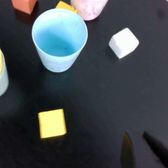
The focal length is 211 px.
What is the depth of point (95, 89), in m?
0.37
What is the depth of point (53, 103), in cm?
36.7
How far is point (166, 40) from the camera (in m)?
0.41
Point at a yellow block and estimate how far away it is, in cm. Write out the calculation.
Pixel: (52, 123)
Endpoints: (50, 110), (53, 137)
Span in pixels = sqrt((53 - 50)^2 + (137 - 110)^2) = 27 px
Real span ≈ 4.1 cm
Depth = focal length * real span / span in pixels = 211 * 4.1 / 27 = 32.0 cm
